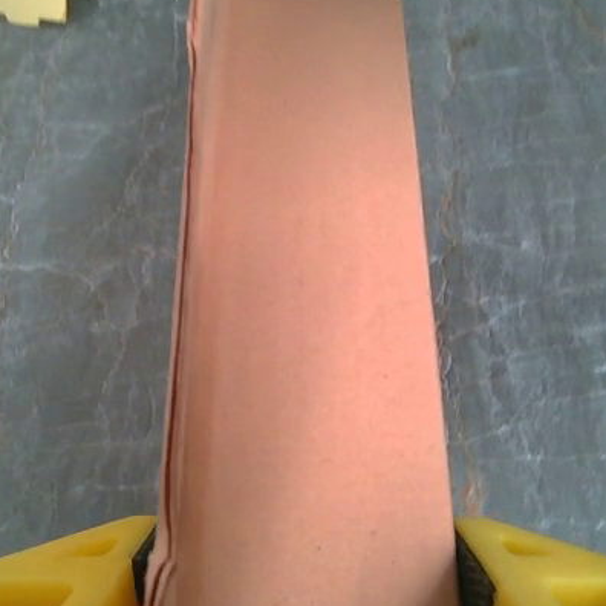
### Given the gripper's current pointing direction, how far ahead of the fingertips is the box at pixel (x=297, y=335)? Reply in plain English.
Something like 13 mm.

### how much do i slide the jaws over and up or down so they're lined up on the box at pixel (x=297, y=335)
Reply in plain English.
The move is 2 mm left and 30 mm up.

